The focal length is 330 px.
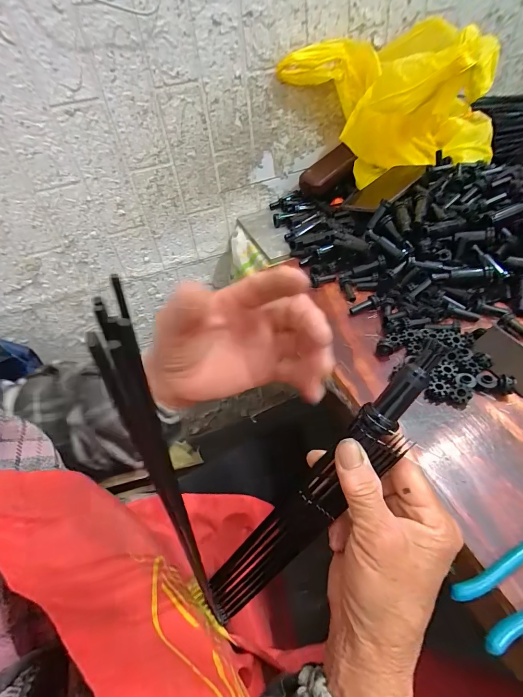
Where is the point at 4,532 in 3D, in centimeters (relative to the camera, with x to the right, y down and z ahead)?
(-11.0, 7.9, 14.0)

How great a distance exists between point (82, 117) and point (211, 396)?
1.743 feet

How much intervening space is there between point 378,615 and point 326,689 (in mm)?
56

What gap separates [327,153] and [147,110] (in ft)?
1.148

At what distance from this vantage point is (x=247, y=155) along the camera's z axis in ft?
2.046

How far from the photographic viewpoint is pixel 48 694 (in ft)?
0.400

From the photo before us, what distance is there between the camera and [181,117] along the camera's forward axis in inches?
21.74

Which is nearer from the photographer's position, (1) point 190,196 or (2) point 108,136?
(2) point 108,136

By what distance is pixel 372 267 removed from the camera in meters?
0.462

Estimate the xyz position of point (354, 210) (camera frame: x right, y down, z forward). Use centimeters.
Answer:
(15.4, -22.8, 53.7)

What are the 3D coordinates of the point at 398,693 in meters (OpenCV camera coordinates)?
(0.070, 0.177, 0.166)

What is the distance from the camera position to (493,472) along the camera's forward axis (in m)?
0.277

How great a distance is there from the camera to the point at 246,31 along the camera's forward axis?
1.658ft

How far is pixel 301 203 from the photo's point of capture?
2.155 ft

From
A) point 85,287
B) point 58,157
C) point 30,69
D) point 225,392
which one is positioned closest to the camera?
point 225,392

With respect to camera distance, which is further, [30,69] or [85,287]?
[85,287]

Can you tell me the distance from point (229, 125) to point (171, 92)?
10.5cm

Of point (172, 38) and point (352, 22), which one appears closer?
point (172, 38)

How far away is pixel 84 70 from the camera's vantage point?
0.484 meters

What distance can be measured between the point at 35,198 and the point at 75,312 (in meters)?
0.234

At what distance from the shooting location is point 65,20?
1.457 feet

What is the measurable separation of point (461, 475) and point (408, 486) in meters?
0.109

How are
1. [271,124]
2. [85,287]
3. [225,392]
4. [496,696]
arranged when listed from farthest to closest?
[85,287], [271,124], [496,696], [225,392]
